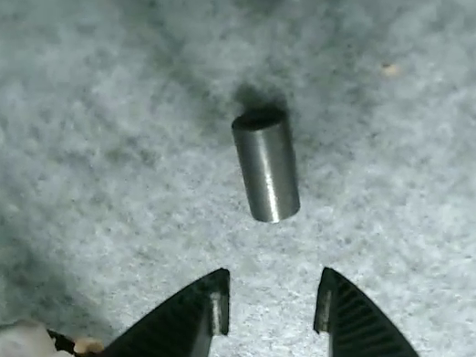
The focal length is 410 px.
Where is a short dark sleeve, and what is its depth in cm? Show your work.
Pixel: (266, 164)
Edges: (256, 108), (280, 220)
Size in pixels = √((280 − 256)² + (220 − 108)²) = 115 px
Physical size ≈ 3.8 cm
Depth = focal length × physical size / size in pixels = 410 × 3.8 / 115 = 13.5 cm
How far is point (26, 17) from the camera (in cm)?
13.6
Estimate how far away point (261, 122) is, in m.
0.129
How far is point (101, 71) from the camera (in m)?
0.141
